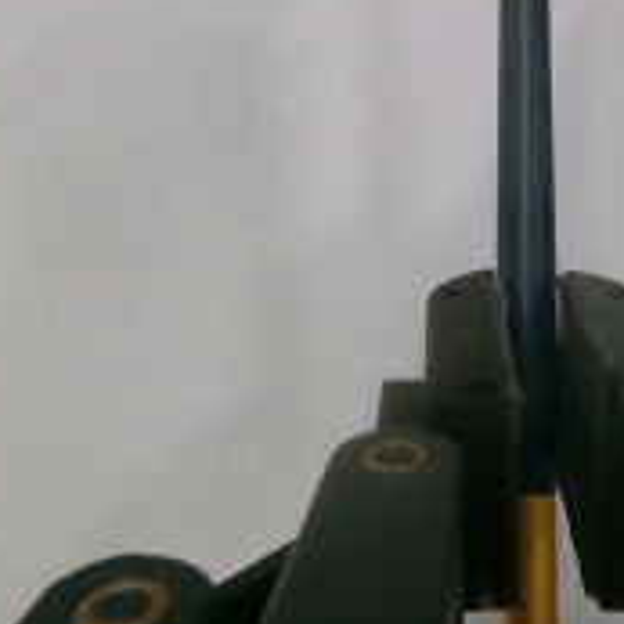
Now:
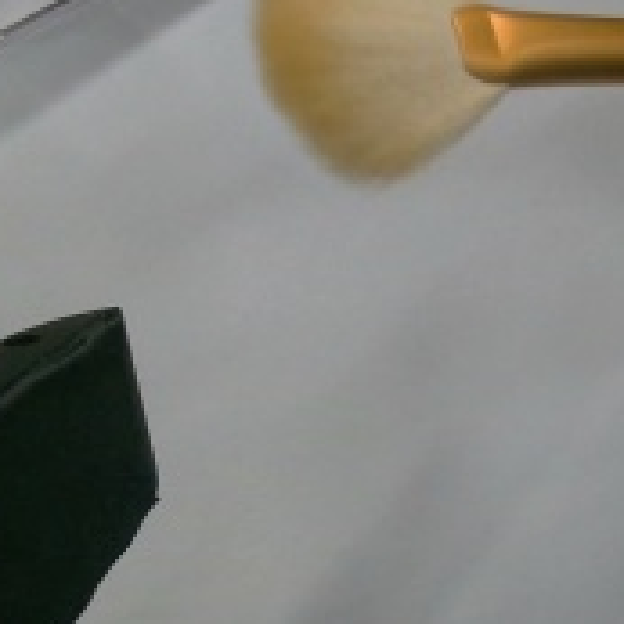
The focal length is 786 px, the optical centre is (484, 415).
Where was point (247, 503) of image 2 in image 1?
[259, 499]
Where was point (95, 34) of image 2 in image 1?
out of view
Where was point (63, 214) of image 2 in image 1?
out of view
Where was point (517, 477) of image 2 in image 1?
hidden
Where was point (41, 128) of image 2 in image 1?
out of view
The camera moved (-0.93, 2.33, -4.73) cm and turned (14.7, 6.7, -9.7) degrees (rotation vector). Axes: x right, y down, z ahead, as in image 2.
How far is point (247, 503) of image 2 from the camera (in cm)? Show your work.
Match in image 1: (259, 499)
Lens distortion: small
With the camera's turn undone = (259, 499) rotated by (-14.7, -6.7, 9.7) degrees = (108, 668)
Disparity in y = 668 - 503 = 165 px
Pixels from centre = 668 - 415 = 253 px
Depth = (focal length · move down - pixels from centre · move ahead) / disparity = (786 · 2.33 - 253 · (-4.73)) / 165 = (1831.38 - (-1196.69)) / 165 = 3028.07 / 165 = 18.4 cm
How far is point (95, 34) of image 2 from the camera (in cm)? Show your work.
Match in image 1: out of view, so can't triangulate
Depth ≈ 22.3 cm
